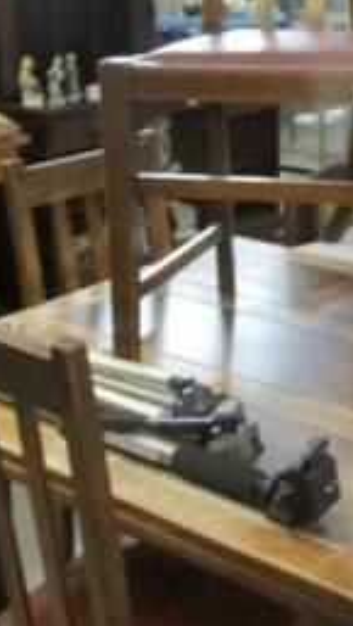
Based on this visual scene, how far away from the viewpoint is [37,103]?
3572 millimetres

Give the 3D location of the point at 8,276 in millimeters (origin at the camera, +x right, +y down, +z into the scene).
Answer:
(-582, -131, 3676)

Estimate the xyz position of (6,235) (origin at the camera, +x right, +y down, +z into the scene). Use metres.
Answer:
(-0.60, -0.28, 3.69)

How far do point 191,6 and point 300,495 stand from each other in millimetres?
3915

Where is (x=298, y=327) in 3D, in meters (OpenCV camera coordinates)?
(0.19, 0.02, 1.65)

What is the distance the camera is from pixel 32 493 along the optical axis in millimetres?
1075

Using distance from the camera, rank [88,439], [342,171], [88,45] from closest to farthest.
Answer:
[88,439]
[342,171]
[88,45]

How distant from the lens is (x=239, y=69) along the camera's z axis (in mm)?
1389

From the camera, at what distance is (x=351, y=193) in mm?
1377

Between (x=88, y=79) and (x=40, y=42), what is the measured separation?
9.7 inches

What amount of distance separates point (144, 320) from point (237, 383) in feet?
1.01

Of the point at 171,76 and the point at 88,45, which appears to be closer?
the point at 171,76

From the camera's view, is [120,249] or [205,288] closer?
[120,249]

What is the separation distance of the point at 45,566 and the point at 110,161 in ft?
1.99

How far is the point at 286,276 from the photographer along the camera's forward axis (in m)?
1.89

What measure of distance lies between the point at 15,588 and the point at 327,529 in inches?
13.3

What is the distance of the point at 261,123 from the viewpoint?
14.2 ft

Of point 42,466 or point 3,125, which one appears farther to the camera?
point 3,125

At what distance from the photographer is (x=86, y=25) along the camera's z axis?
12.6 ft

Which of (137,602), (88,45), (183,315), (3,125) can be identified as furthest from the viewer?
(88,45)

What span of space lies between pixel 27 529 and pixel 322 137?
2926 millimetres

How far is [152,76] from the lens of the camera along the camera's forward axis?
142 cm

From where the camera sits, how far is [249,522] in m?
1.09
